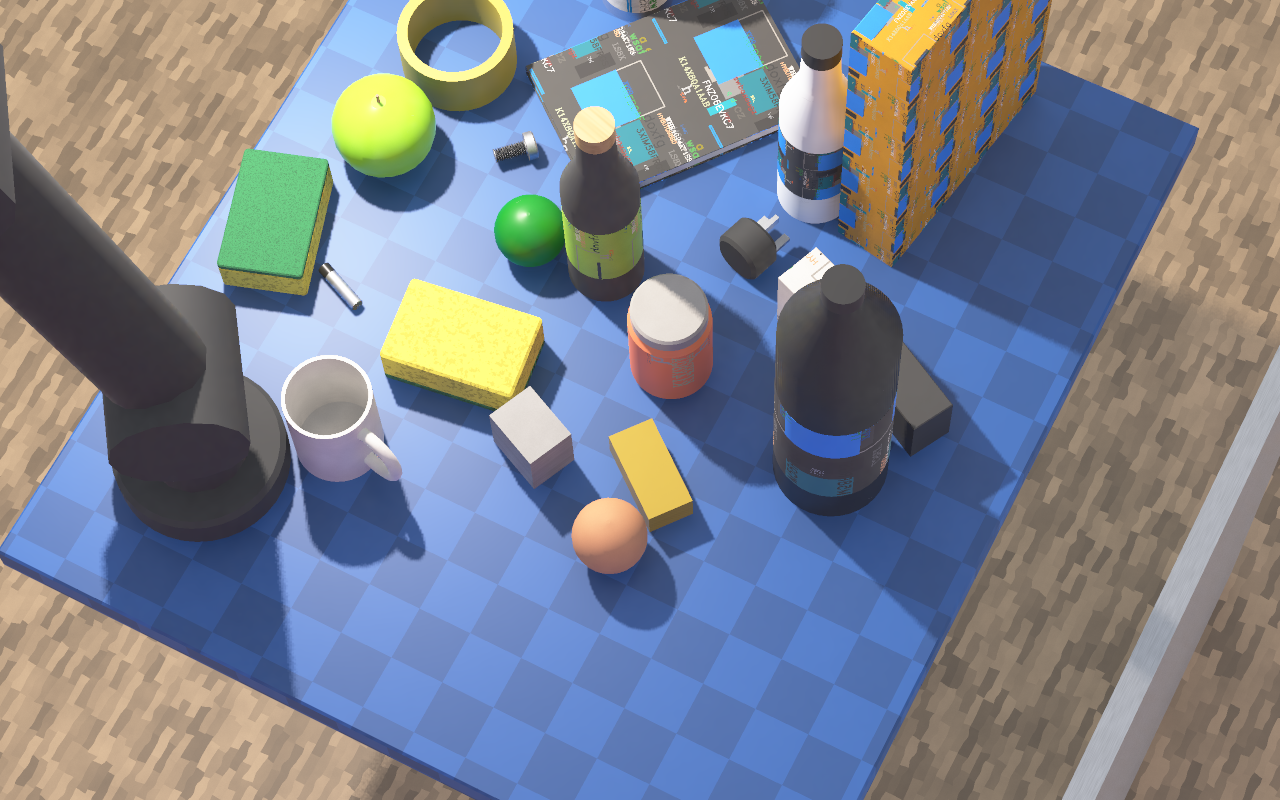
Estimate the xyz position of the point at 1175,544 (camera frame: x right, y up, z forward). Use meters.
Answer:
(0.556, -0.150, 3.226)

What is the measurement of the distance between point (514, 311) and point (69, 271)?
465 mm

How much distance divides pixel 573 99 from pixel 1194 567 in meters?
0.648

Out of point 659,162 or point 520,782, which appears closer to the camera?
point 520,782

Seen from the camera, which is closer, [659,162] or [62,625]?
[659,162]

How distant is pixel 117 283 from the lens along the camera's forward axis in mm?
2056

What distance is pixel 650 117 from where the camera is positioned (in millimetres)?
2473

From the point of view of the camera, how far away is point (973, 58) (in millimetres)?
2264

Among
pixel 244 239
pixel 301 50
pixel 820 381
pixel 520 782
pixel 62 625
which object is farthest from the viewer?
pixel 301 50

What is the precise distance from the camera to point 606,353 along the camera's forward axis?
94.69 inches

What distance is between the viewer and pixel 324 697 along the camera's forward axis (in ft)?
7.542

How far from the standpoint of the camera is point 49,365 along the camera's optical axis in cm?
334.6

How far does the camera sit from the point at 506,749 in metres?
2.279

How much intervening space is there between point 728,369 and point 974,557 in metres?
0.241

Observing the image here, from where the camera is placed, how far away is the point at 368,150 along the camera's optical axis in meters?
2.416

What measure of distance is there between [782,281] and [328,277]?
36.1 cm

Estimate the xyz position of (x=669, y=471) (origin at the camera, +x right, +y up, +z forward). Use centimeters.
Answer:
(2.2, -5.4, 233.6)

